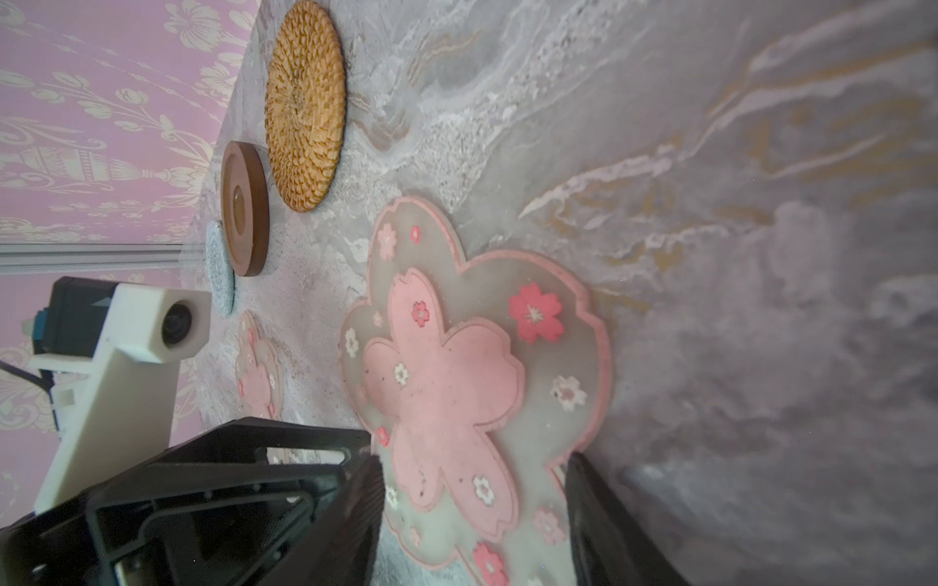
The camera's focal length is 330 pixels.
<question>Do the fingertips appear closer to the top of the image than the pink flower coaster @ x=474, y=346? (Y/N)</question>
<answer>N.</answer>
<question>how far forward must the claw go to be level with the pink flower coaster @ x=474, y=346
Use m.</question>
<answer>0.035 m.</answer>
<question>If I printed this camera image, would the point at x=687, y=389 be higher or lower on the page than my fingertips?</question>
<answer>Higher.</answer>
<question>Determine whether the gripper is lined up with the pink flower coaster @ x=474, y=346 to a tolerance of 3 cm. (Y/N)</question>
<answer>Y.</answer>
